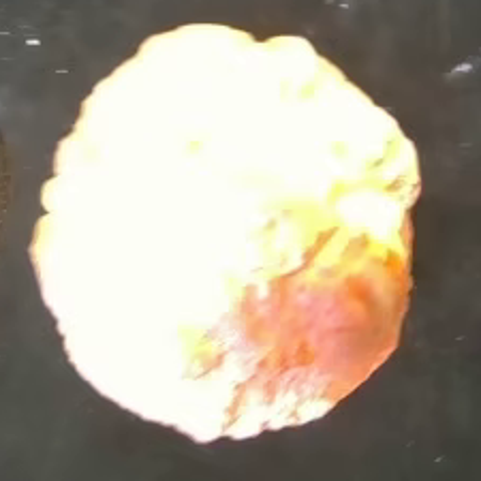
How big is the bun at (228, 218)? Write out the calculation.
Actual size ≈ 7.2 cm
Edges: (193, 438), (257, 41)
Size in the image = √((257 - 193)² + (438 - 41)²) = 402 px
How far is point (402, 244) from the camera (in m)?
0.122
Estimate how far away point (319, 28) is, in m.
0.145
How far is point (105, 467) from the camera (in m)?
0.188
